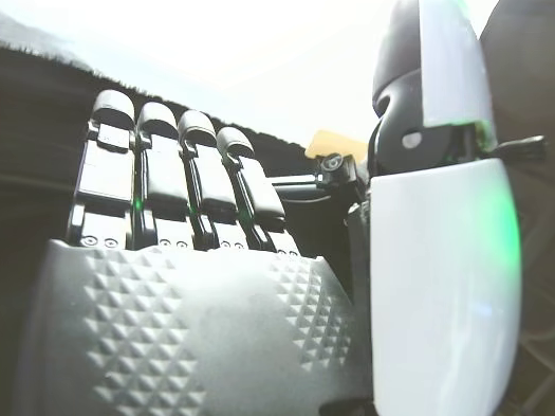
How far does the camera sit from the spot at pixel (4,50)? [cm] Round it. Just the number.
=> 40
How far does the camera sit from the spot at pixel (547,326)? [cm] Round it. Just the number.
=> 184
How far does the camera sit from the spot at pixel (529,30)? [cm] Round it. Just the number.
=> 173
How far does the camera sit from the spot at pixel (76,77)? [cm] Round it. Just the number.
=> 43
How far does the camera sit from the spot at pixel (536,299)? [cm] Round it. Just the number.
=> 189
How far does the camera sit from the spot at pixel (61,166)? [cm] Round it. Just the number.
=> 56
